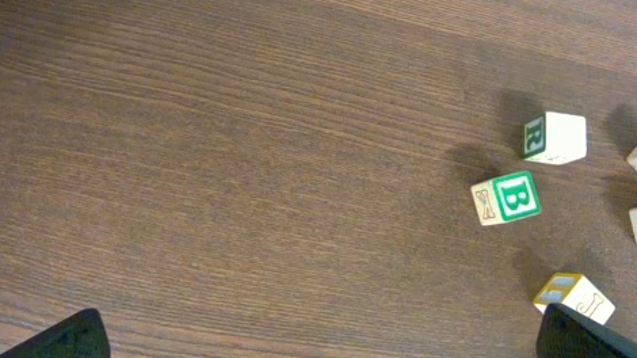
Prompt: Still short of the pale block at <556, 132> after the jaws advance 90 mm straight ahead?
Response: yes

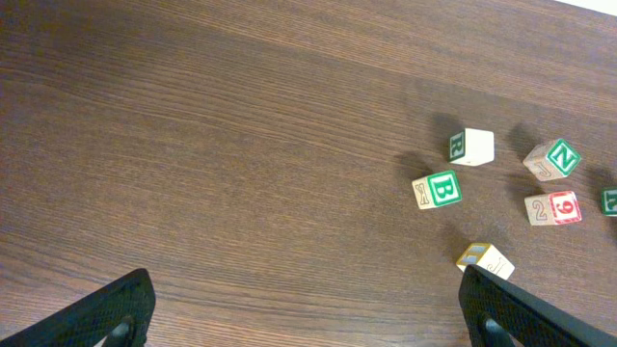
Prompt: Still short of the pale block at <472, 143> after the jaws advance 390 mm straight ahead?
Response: no

